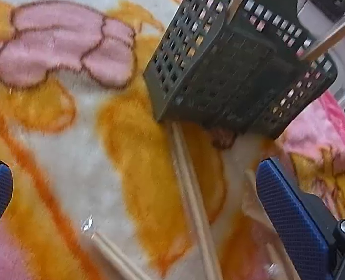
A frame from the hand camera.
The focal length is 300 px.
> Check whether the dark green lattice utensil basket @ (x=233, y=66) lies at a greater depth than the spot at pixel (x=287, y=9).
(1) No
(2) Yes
1
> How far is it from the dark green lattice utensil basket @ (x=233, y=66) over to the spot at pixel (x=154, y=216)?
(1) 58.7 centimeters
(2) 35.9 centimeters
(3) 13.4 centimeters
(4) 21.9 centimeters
3
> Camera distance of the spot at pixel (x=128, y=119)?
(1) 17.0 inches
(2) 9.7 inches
2
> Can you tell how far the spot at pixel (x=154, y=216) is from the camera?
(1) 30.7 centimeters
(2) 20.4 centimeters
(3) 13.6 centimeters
2
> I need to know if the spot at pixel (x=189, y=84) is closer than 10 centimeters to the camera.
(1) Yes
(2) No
2
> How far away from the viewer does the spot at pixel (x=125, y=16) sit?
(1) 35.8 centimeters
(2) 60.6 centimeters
1
